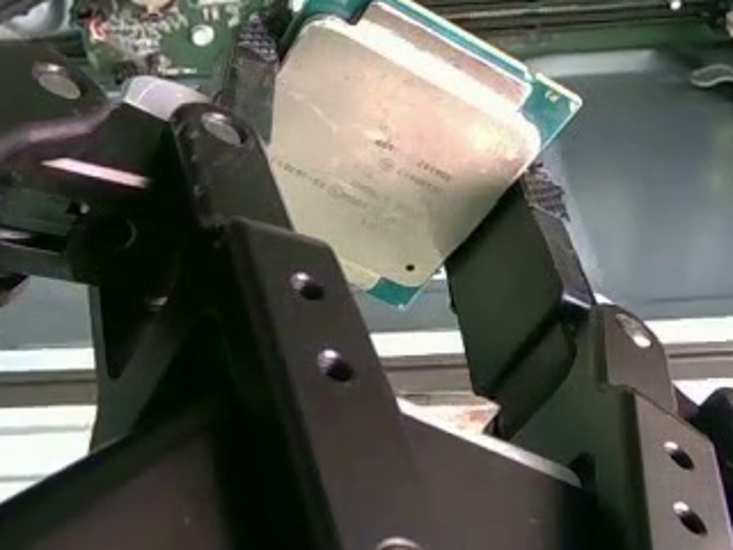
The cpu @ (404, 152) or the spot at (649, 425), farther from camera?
cpu @ (404, 152)
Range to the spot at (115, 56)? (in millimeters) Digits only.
324
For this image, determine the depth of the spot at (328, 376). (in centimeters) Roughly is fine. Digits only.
8
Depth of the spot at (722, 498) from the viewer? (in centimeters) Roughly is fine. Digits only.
10
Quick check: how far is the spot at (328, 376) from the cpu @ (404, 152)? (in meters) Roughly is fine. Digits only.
0.07
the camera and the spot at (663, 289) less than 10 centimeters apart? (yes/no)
No
